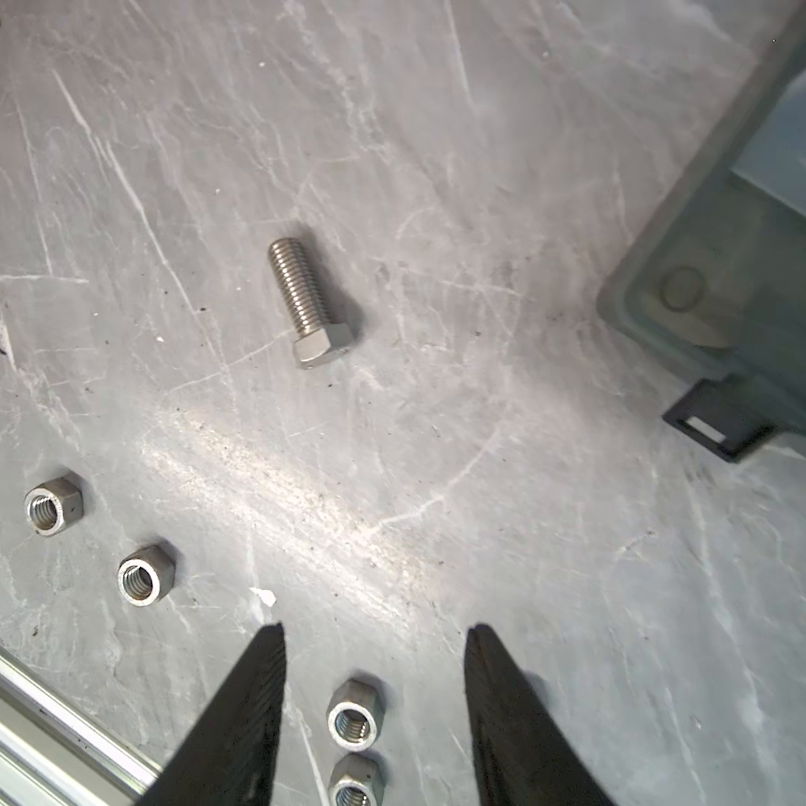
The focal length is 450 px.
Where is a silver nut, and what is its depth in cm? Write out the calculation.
Position in the image: (355, 712)
Endpoints: (328, 707), (381, 724)
Size in pixels = √((381 - 328)² + (724 - 707)²) = 56 px
True size ≈ 2.5 cm
Depth = focal length × true size / size in pixels = 450 × 2.5 / 56 = 20.1 cm
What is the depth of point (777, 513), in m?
0.176
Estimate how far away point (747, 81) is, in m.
0.157
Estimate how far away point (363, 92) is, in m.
0.186
